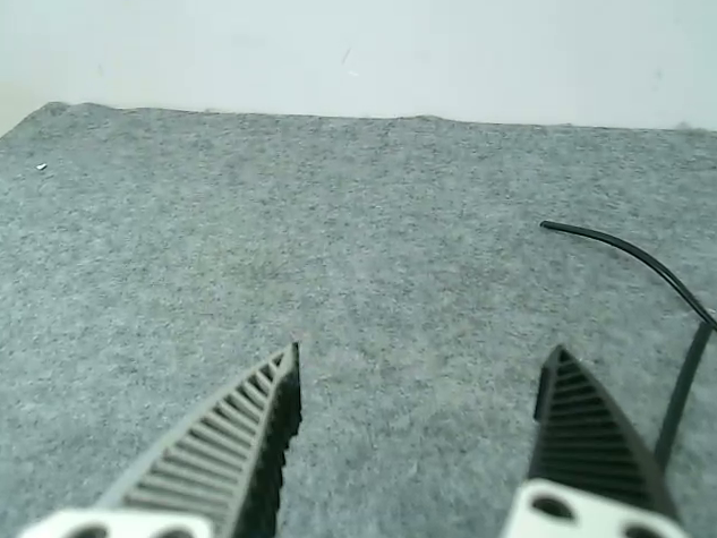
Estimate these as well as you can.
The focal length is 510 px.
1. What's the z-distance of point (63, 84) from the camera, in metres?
approx. 0.501 m
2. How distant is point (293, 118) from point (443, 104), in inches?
approx. 4.8 in
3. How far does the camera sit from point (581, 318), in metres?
approx. 0.254 m
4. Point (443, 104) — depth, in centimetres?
approx. 41.7 cm
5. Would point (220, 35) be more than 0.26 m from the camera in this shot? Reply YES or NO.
YES
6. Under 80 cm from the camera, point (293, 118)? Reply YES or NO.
YES
